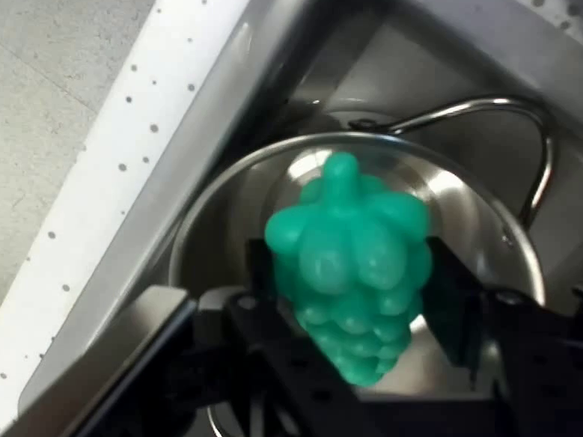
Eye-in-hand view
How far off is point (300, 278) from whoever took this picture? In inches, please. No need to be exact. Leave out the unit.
6
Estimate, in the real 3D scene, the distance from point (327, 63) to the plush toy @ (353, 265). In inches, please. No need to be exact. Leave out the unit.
3
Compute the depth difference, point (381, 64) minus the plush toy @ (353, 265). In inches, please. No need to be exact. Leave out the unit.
2
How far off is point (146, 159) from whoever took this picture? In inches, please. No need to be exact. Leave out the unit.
8
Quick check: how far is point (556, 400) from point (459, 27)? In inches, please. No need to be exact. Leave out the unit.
4
